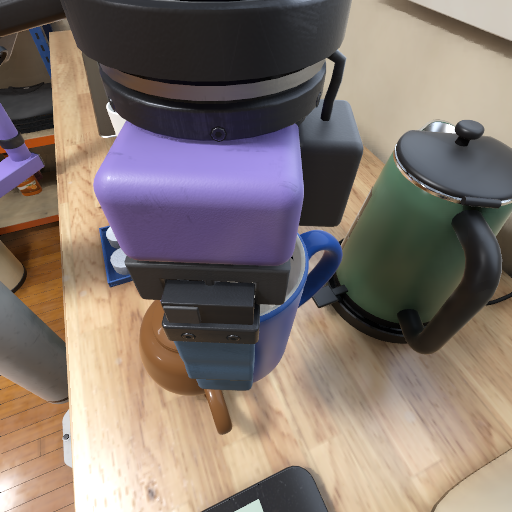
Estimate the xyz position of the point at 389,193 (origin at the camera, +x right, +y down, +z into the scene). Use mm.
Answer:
(132, -62, 316)

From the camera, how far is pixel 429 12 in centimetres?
48.4

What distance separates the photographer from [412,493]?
0.315 meters

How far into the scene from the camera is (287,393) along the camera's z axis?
372 millimetres

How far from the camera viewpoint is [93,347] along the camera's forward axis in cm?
40.1

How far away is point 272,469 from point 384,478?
11.3cm

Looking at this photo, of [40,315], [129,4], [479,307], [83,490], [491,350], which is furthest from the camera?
[40,315]

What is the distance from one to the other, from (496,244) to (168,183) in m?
0.269

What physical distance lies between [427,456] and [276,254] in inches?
14.54

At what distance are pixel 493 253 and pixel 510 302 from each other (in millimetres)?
289

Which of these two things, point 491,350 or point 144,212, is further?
point 491,350

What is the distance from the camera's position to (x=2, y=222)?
1.648 m

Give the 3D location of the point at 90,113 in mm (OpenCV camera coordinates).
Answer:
(-396, -341, 766)

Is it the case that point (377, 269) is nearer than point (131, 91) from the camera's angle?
No

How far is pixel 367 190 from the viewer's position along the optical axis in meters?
0.606

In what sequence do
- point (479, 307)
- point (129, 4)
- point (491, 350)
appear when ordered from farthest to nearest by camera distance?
point (491, 350) > point (479, 307) > point (129, 4)

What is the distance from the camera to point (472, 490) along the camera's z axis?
27.1 cm

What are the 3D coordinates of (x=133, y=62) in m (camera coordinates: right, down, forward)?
(-0.024, -0.039, 0.064)

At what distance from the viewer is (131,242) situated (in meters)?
0.084

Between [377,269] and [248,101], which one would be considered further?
[377,269]

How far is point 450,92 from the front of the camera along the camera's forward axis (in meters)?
0.490

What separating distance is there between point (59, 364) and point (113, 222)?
76.8 cm

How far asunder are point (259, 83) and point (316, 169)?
0.038 meters
